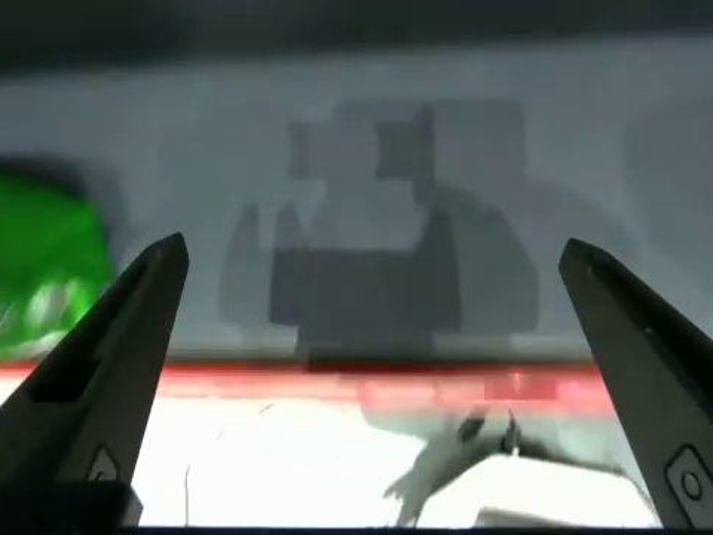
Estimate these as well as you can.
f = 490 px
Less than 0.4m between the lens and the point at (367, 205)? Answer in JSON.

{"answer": true}

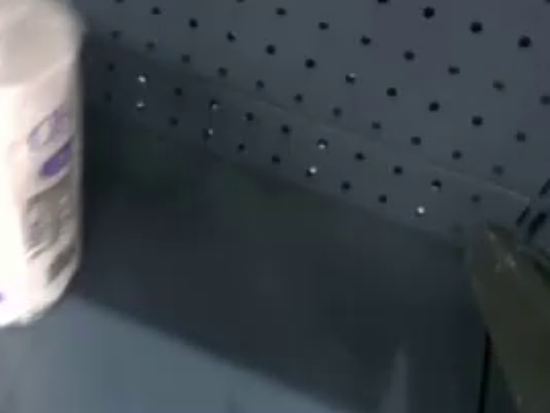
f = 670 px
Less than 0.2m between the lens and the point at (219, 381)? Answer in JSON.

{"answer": false}

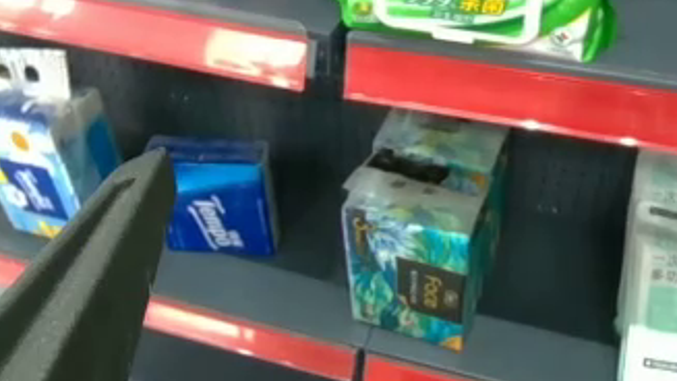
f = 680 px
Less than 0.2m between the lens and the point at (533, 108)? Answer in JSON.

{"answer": false}

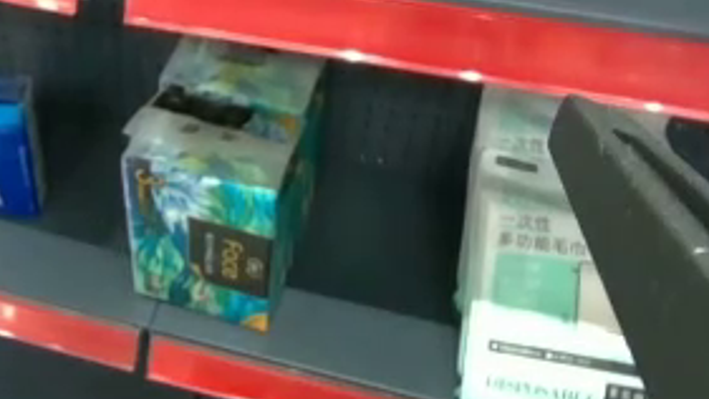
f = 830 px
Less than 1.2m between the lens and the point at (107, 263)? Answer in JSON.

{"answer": true}

